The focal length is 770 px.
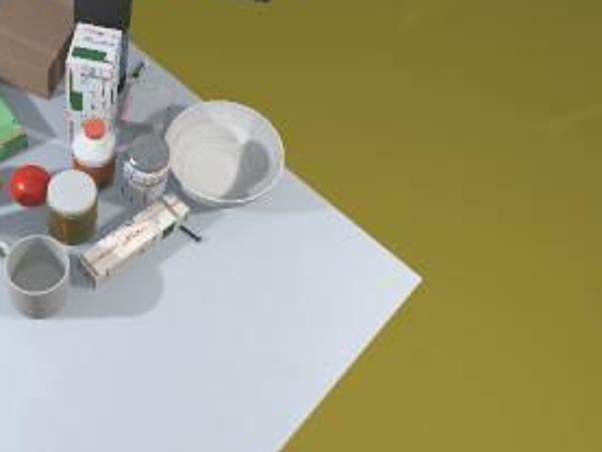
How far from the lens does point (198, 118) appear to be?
1231mm

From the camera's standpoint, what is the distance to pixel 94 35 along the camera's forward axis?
105.2cm

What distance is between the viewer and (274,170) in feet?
3.988

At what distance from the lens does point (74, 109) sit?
1120 mm

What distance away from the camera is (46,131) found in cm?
120.2

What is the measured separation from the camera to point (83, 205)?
1.041m

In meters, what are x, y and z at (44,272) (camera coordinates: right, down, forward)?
(-0.372, 0.070, 1.091)

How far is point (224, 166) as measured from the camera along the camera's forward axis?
1.250 metres

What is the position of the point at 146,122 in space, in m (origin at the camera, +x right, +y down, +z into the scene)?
(-0.249, -0.167, 1.223)

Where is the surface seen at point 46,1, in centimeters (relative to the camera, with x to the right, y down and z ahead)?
(-42.5, -37.8, 122.7)

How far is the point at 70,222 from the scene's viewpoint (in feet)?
3.462

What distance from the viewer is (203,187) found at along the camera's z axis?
1.222 metres
